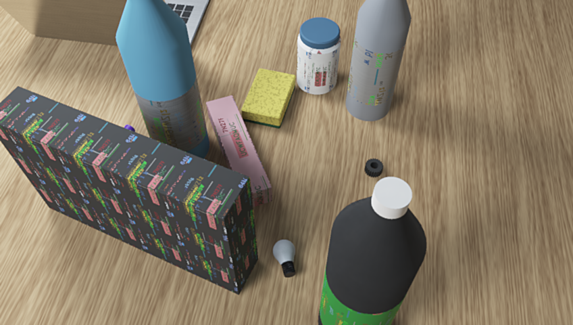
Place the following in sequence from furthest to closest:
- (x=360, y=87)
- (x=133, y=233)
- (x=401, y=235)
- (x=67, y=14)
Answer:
1. (x=67, y=14)
2. (x=360, y=87)
3. (x=133, y=233)
4. (x=401, y=235)

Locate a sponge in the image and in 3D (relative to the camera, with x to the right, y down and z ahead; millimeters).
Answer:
[268, 98], at (-30, -106, 848)

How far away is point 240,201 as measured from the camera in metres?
0.545

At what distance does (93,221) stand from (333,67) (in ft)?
1.452

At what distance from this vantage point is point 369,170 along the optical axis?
782mm

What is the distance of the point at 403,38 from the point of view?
727mm

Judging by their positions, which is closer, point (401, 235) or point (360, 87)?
point (401, 235)

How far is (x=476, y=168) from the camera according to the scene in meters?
0.801

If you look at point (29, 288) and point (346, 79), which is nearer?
point (29, 288)

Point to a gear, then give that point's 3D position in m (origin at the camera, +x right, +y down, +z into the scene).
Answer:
(374, 164), at (0.138, 0.004, 0.797)

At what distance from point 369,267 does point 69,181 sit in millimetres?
394

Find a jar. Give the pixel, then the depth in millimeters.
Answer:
(318, 55), 814 millimeters

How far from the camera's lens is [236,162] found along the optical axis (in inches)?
29.94

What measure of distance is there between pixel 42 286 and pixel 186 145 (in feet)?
0.892

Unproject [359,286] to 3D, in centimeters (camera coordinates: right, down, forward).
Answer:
(6.6, 11.2, 46.2)

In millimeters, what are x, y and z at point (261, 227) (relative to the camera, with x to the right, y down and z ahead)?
(-36, 94, 740)

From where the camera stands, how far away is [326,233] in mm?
734

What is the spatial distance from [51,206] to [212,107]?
28.2 cm

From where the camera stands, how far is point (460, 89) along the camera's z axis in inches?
35.49

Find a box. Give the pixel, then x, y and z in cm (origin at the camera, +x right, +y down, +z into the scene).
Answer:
(134, 187), at (-16.5, 2.8, 55.4)

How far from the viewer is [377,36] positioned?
2.343ft
